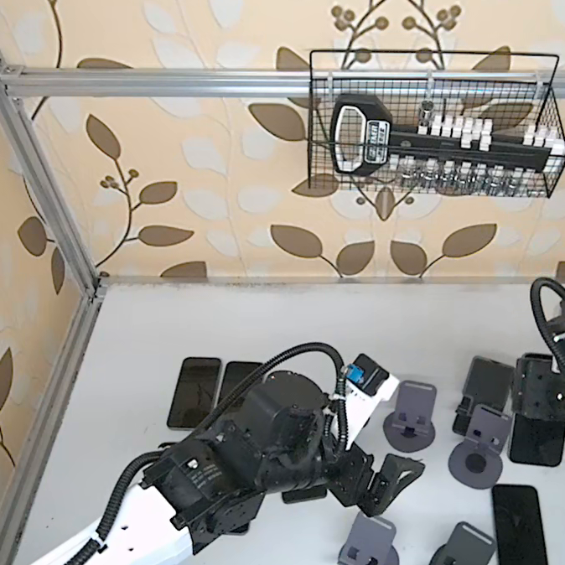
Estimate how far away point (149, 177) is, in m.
1.09
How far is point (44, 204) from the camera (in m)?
1.11
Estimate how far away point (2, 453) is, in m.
0.99
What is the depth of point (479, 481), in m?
0.96
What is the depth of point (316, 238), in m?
1.20
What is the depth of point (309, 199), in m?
1.12
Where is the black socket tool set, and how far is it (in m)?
(365, 139), 0.862 m
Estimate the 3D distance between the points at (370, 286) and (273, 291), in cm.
19.7
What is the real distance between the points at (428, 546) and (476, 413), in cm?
20.3
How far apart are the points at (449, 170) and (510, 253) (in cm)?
36.1
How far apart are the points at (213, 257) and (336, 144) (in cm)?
44.6
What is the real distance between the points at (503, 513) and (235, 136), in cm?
73.7
